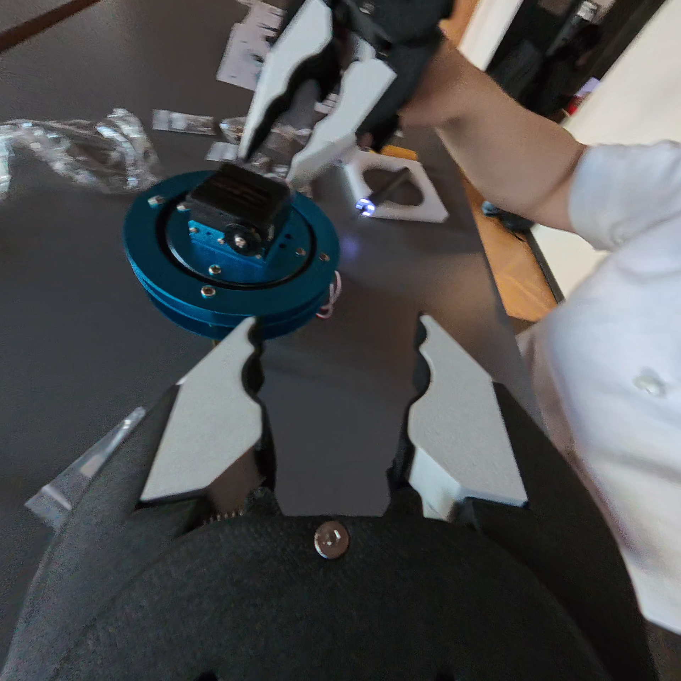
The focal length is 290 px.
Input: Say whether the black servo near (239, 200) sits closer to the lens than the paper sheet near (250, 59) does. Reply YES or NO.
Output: YES
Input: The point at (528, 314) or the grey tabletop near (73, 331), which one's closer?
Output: grey tabletop near (73, 331)
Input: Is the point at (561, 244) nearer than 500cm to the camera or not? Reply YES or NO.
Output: YES
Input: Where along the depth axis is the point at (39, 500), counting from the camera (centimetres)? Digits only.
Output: 14.5
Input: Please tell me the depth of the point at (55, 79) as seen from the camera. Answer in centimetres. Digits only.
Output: 31.2
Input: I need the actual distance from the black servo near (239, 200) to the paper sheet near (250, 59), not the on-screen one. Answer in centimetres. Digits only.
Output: 48.7
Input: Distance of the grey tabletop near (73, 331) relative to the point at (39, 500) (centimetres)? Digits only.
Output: 10.1
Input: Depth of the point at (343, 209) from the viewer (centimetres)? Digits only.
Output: 33.4
